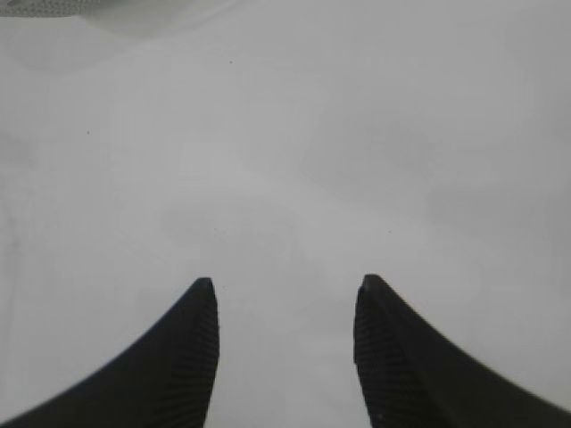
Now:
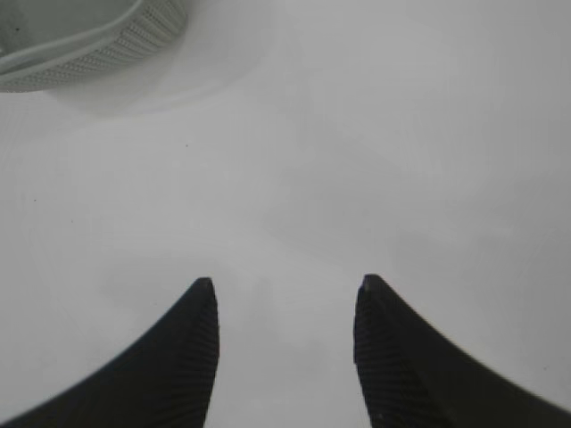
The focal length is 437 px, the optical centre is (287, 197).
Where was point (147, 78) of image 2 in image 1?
out of view
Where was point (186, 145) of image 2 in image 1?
[232, 62]
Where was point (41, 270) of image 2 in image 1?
[103, 201]
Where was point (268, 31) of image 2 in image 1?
out of view
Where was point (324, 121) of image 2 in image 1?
[381, 19]
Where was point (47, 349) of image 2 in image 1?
[119, 276]
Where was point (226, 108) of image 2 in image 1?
[270, 15]
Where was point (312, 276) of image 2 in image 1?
[374, 194]
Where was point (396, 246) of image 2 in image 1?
[467, 155]
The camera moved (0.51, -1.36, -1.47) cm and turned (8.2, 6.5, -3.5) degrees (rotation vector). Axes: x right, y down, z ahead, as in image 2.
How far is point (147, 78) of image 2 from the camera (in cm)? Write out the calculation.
Match in image 1: out of view, so can't triangulate
Depth by eye ≈ 29.5 cm
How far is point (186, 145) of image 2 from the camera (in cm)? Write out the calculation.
Match in image 1: (232, 62)
Lens distortion: small
Without the rotation = (232, 62) rotated by (-8.2, -6.5, 3.5) degrees = (190, 122)
Shift in y = 122 − 145 = -23 px
Pixels from centre = 122 − 197 = -75 px
Depth = (focal length × move down − pixels from centre × move ahead) / shift = (437 × (-1.36) − (-75) × (-1.47)) / (-23) = (-594.32 − 110.25) / (-23) = -704.57 / (-23) = 30.6 cm
